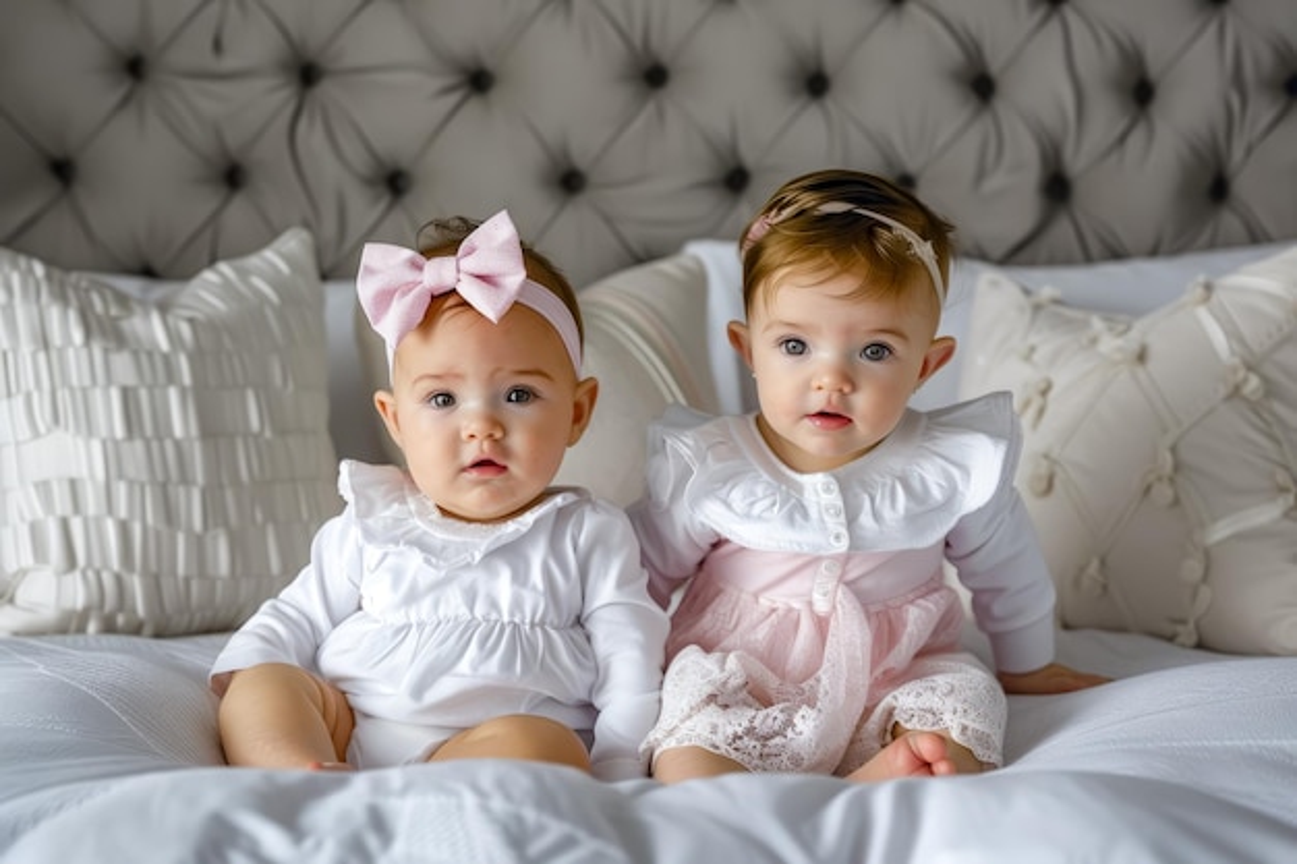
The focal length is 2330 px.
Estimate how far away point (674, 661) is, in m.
1.622
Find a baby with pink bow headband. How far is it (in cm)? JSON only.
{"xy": [460, 548], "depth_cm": 161.1}
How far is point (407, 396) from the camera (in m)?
1.602
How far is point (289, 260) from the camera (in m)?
2.017
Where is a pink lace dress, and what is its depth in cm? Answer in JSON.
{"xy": [838, 587], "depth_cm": 166.7}
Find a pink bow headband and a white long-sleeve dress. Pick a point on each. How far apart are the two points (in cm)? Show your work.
Pink bow headband: at (460, 274), depth ≈ 158.8 cm
White long-sleeve dress: at (469, 620), depth ≈ 161.4 cm
Difference in the image plane ≈ 23.8 cm
Depth difference = 161.4 − 158.8 = 2.6 cm
Straight-line distance = √(difference in the image plane² + depth difference²) = √(23.8² + 2.6²) = 23.9 cm
